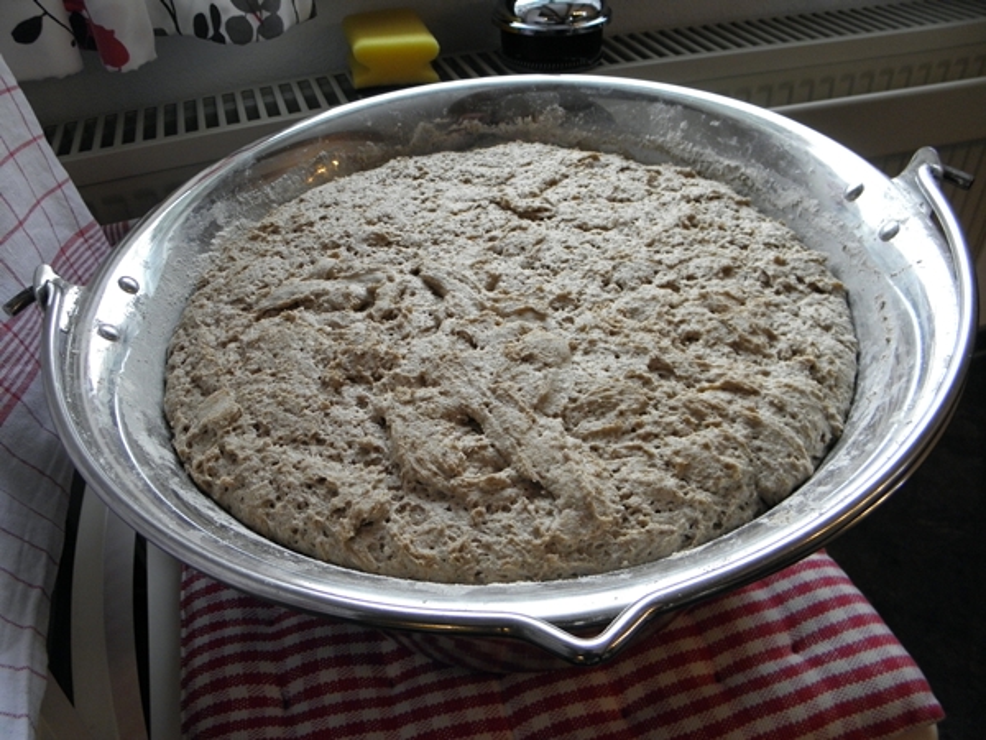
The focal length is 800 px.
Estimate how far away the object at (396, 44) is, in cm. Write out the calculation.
Edge pixels: (349, 49), (439, 49)
Actual size ≈ 8.0 cm
Size in the image = 439 − 349 = 90 px
Depth = focal length × actual size / size in the image = 800 × 8.0 / 90 = 71.1 cm
